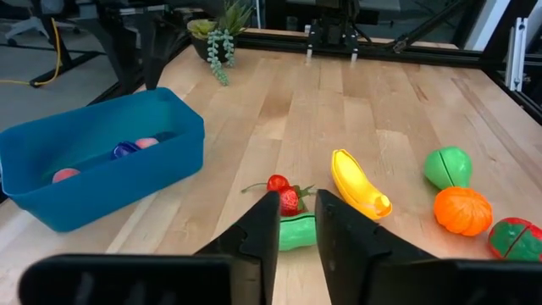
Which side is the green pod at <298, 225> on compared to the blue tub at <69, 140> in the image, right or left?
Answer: right
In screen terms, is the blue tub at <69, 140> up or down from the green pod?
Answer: up
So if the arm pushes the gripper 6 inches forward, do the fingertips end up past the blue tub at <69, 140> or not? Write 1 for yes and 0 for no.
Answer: 0
